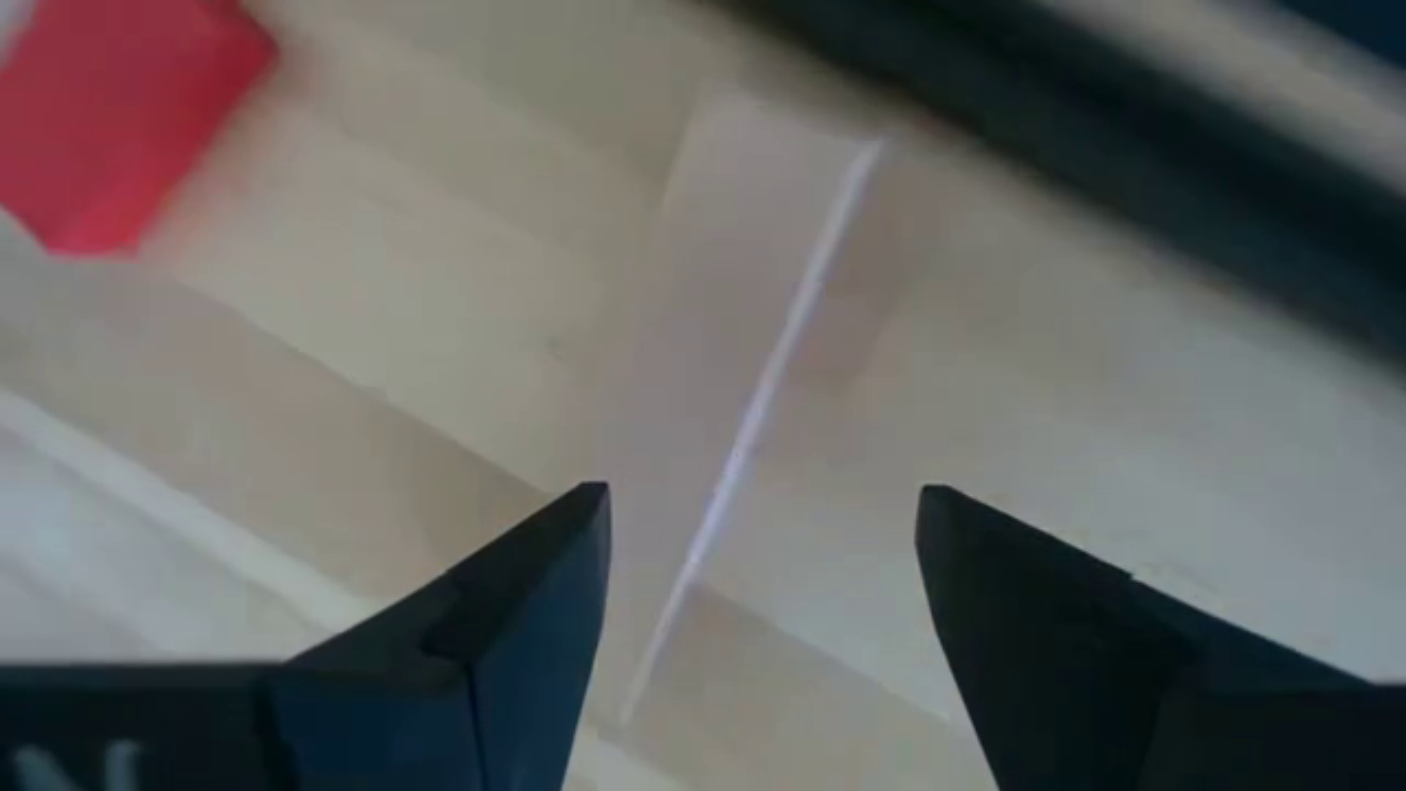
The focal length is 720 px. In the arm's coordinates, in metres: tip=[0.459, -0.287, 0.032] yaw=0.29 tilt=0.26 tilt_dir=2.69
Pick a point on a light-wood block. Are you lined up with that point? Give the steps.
Light-wood block: pixel (748, 396)
Going straight down, the gripper lands at: (787, 456)
Gap right in the picture ≈ -0.008 m
Gap up in the picture ≈ 0.012 m
Picture right, in the arm's axes = (cos(yaw), sin(yaw)) = (cos(0.29), sin(0.29)) = (0.958, 0.286)
Picture up, in the arm's axes = (-sin(yaw), cos(yaw)) = (-0.286, 0.958)
Move = gap right · picture right + gap up · picture up = -0.008 · (0.958, 0.286) + 0.012 · (-0.286, 0.958) = (-0.011, 0.009) m
Goal = tip + move = (0.459, -0.287) + (-0.011, 0.009) = (0.448, -0.278) m
Distance to move = √((-0.011)² + 0.009²) = 0.014 m
Lined up (within 0.02 m)? 0.014 < 0.02, so yes
